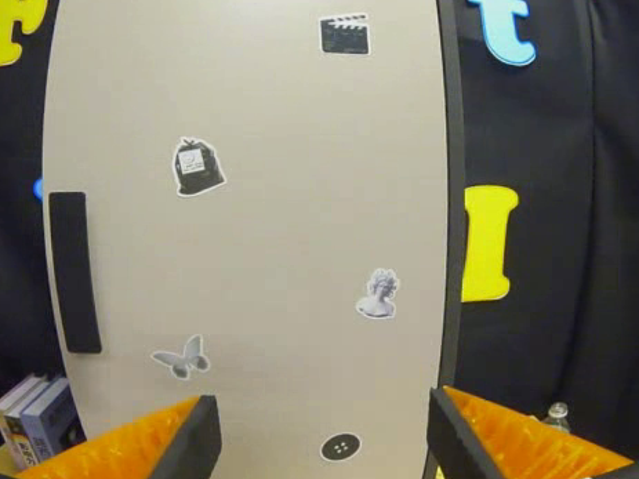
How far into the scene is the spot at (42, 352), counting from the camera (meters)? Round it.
0.82 meters

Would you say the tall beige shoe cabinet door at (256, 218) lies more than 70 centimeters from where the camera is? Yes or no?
No

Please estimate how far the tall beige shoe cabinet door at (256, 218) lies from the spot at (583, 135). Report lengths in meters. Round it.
1.06 meters

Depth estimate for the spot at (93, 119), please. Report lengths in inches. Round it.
11 inches

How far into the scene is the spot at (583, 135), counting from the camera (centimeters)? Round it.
102 centimeters

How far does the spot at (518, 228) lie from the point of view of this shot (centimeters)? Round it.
103 centimeters

